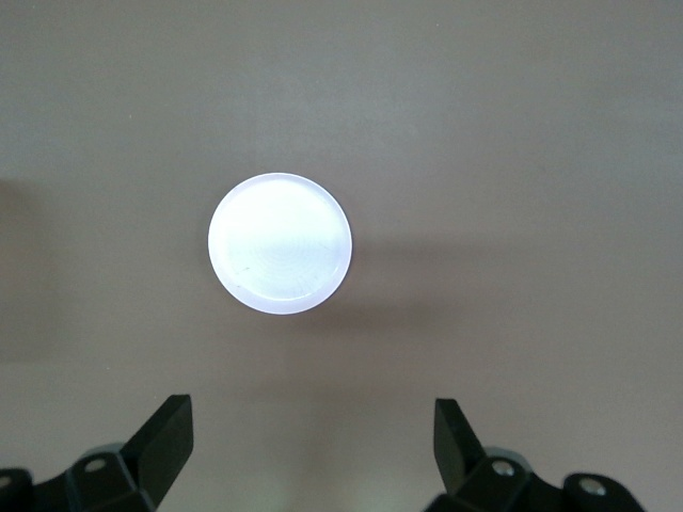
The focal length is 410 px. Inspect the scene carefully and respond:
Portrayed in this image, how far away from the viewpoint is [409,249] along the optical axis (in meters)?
0.55

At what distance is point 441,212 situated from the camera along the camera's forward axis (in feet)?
1.78

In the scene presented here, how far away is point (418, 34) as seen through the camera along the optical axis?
50.0cm

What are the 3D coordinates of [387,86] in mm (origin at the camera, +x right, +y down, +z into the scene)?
(54, -212, 512)

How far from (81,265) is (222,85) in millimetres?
308

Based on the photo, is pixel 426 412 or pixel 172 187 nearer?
pixel 172 187

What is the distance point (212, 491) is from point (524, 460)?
471mm

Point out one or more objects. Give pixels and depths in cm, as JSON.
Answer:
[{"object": "round white plate", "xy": [281, 243], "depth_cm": 54.8}]

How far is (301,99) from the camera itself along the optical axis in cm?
51.6

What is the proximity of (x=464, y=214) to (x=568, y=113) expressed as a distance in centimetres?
17.9

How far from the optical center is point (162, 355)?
582mm

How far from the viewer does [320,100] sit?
51.6 centimetres

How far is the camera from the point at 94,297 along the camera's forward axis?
566 millimetres

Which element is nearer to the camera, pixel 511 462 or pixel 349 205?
pixel 511 462

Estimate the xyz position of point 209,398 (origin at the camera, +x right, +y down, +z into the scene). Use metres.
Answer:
(-0.194, 0.204, 0.595)

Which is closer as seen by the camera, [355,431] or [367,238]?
[367,238]

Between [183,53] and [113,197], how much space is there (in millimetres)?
205

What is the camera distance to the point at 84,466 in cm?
10.6
